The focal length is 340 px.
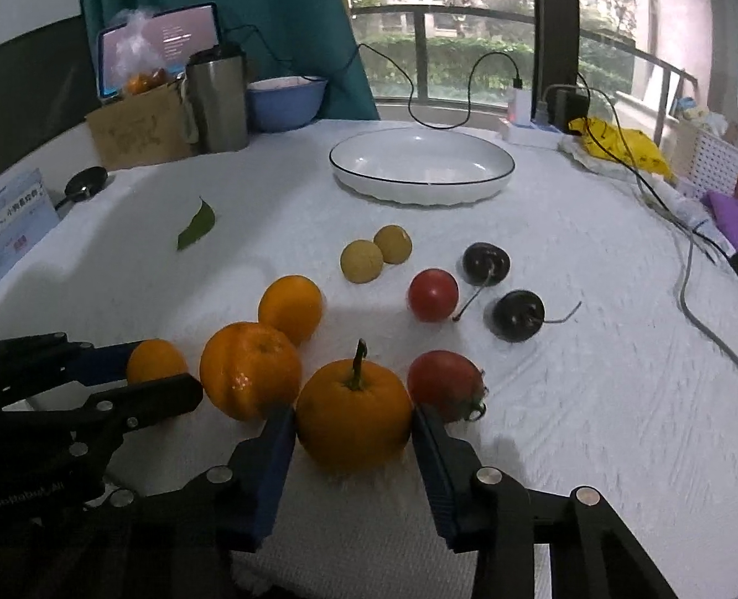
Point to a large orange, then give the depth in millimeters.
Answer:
(250, 369), 125 millimeters

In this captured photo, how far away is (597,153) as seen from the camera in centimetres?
34.6

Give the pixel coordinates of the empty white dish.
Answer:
(502, 176)

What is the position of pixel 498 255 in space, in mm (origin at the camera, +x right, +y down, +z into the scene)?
(77, -27, 193)

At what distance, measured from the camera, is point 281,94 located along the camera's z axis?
1.463 ft

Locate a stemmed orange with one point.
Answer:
(355, 414)

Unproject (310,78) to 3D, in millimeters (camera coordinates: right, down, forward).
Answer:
(-98, -395, 507)

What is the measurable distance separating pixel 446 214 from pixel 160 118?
1.495 ft

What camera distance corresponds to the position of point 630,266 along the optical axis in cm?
21.3

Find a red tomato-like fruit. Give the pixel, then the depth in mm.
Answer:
(446, 386), 120 mm

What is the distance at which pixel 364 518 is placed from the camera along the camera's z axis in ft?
0.364

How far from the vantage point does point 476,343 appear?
6.73 inches

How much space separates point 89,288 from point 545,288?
365mm

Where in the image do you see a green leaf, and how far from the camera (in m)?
(197, 226), 0.277 m

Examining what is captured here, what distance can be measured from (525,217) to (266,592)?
0.303m

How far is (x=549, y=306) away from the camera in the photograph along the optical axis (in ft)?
0.612

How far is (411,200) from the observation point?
26.7 cm

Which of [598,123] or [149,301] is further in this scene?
[598,123]

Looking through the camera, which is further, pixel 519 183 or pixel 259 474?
pixel 519 183

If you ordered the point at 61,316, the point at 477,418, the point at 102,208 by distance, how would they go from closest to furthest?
the point at 477,418, the point at 61,316, the point at 102,208

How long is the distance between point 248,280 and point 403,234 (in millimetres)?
107

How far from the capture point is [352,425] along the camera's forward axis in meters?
0.102
